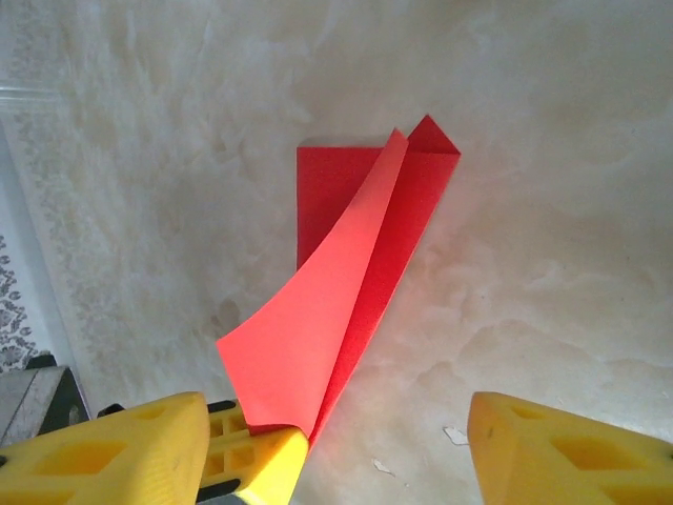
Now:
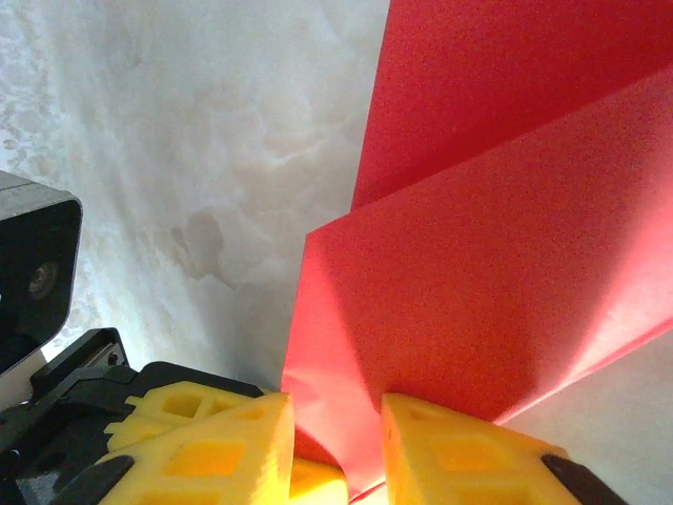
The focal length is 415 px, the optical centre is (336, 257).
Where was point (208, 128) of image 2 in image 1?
[220, 252]
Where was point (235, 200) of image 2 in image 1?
[240, 285]
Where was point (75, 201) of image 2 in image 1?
moved
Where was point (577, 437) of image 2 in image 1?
[389, 327]
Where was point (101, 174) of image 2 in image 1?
[162, 302]
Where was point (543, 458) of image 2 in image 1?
on the gripper
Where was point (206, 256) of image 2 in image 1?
[233, 324]
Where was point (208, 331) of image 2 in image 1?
hidden
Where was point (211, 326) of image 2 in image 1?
hidden
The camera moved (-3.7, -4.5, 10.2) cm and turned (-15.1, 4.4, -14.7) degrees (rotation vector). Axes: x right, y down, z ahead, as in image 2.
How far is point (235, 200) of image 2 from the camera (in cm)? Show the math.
Same point in image 1: (240, 285)
Lens distortion: small
Corrected for the turn = (240, 285) rotated by (15.1, -4.4, 14.7) degrees = (213, 144)
Disparity in y = 144 - 200 = -56 px
Pixels from centre = 144 - 257 = -113 px
Depth = (focal length × move down - pixels from centre × move ahead) / disparity = (415 × (-4.5) - (-113) × 10.2) / (-56) = (-1867.5 - (-1152.6)) / (-56) = -714.9 / (-56) = 12.8 cm
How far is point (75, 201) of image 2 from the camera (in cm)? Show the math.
Same point in image 1: it moved, so can't triangulate
Estimated depth ≈ 10.4 cm
